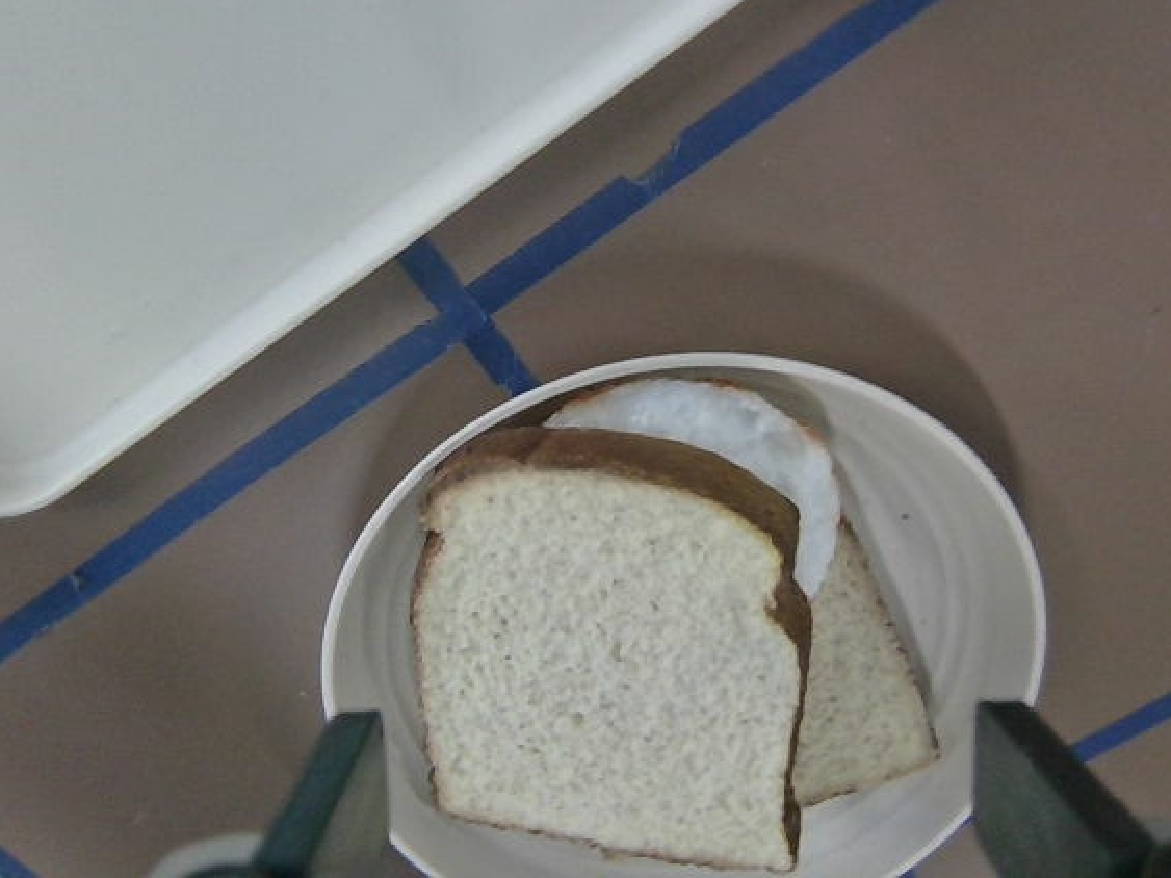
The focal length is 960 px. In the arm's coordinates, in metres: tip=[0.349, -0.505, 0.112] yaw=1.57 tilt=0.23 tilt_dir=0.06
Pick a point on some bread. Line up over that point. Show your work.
Bread: pixel (612, 612)
Where the gripper would land: (649, 545)
Error right in the image ≈ -0.009 m
Error up in the image ≈ -0.021 m
Image right, in the arm's axes = (cos(yaw), sin(yaw)) = (cos(1.57), sin(1.57)) = (0.001, 1.000)
Image up, in the arm's axes = (-sin(yaw), cos(yaw)) = (-1.000, 0.001)
Move = error right * image right + error up * image up = -0.009 * (0.001, 1.000) + (-0.021) * (-1.000, 0.001) = (0.021, -0.009) m
Goal = tip + move = (0.349, -0.505) + (0.021, -0.009) = (0.370, -0.514) m
Length of the move = sqrt(0.021^2 + (-0.009)^2) = 0.023 m
Lined up before the move (within 0.02 m)? 0.023 >= 0.02, so no
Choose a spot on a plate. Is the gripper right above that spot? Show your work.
Plate: pixel (941, 529)
Where the gripper would land: (649, 545)
Error right in the image ≈ 0.085 m
Error up in the image ≈ -0.021 m
Image right, in the arm's axes = (cos(yaw), sin(yaw)) = (cos(1.57), sin(1.57)) = (0.001, 1.000)
Image up, in the arm's axes = (-sin(yaw), cos(yaw)) = (-1.000, 0.001)
Move = error right * image right + error up * image up = 0.085 * (0.001, 1.000) + (-0.021) * (-1.000, 0.001) = (0.021, 0.085) m
Goal = tip + move = (0.349, -0.505) + (0.021, 0.085) = (0.370, -0.420) m
Length of the move = sqrt(0.021^2 + 0.085^2) = 0.088 m
Lined up (within 0.02 m)? 0.088 >= 0.02, so no
